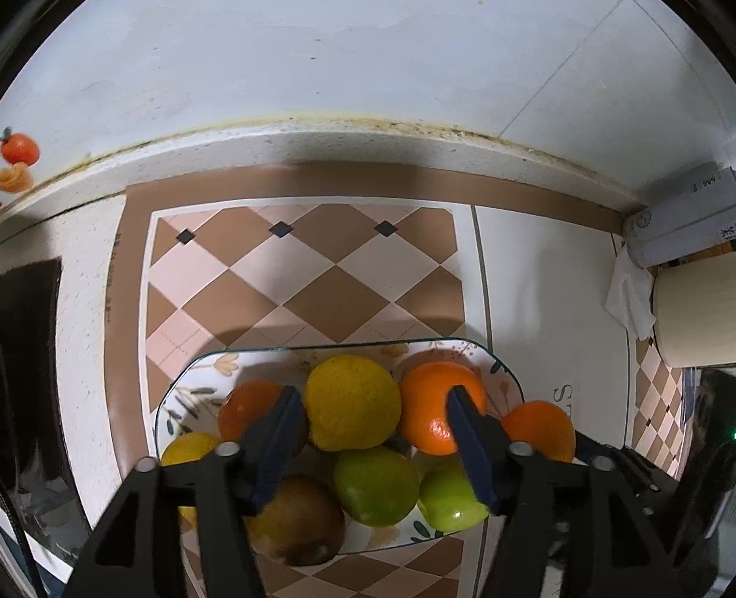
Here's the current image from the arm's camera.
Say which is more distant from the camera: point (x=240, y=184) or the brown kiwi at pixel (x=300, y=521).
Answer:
point (x=240, y=184)
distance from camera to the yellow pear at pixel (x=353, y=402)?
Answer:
14.7 centimeters
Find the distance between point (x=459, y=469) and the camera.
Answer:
16.6 centimeters
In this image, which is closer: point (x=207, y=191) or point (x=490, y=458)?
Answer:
point (x=490, y=458)
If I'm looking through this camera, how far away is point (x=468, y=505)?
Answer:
14.7 centimeters
